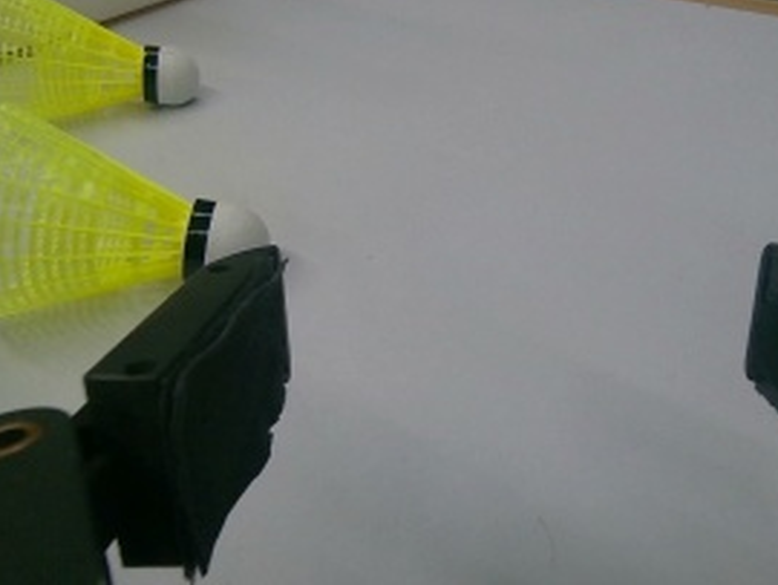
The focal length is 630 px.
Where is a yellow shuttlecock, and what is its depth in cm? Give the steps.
Position in the image: (61, 67)
Opposite edges: (61, 117), (99, 27)
Apparent size = √((99 - 61)² + (117 - 27)²) = 98 px
Real size ≈ 4.4 cm
Depth = focal length × real size / apparent size = 630 × 4.4 / 98 = 28.3 cm
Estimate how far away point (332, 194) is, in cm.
24.2
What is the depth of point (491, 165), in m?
0.26
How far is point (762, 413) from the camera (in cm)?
16.4
